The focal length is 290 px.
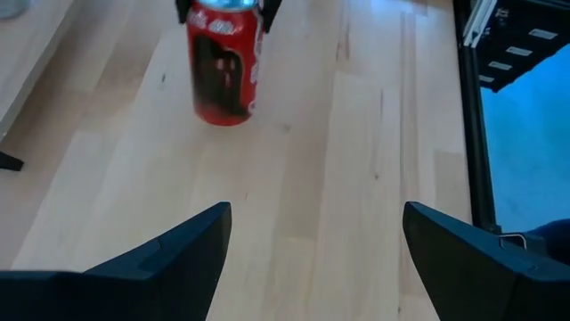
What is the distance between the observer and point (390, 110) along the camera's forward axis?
381mm

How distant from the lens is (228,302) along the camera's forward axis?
27.8cm

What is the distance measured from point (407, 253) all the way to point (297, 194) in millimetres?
138

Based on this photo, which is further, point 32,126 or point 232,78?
point 32,126

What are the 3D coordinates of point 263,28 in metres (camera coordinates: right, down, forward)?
(-0.021, -0.115, 0.245)

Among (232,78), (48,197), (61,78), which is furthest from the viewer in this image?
(61,78)

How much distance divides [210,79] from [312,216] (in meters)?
0.17

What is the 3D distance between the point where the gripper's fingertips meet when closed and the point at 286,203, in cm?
21.1

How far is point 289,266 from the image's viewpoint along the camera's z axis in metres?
0.30

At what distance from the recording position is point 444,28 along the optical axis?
0.45 metres

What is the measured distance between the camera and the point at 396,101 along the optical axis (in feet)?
1.27

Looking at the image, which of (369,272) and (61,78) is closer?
(369,272)

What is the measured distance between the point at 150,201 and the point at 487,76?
688 mm

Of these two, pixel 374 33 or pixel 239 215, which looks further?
pixel 374 33

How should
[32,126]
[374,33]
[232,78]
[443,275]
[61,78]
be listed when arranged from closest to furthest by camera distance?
[443,275], [232,78], [32,126], [61,78], [374,33]

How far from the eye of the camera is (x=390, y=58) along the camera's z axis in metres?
0.41

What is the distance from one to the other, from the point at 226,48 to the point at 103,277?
0.22m

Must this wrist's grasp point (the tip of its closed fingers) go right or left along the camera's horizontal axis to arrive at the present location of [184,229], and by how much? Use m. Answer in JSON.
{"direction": "left", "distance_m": 0.039}

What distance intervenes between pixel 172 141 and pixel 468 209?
14.14 inches

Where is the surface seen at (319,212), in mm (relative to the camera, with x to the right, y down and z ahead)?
(35, 54, 320)

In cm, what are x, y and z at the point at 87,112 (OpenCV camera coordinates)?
(-22.6, -5.7, 32.3)

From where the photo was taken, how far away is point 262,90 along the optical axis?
0.36m

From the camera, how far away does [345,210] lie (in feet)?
1.07

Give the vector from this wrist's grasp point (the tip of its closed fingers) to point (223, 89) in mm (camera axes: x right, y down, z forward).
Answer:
(-69, -86, 152)

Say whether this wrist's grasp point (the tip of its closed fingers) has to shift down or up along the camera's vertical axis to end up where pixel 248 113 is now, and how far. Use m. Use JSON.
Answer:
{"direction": "up", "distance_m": 0.071}

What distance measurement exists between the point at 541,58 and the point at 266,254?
25.06 inches

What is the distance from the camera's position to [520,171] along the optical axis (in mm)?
1275
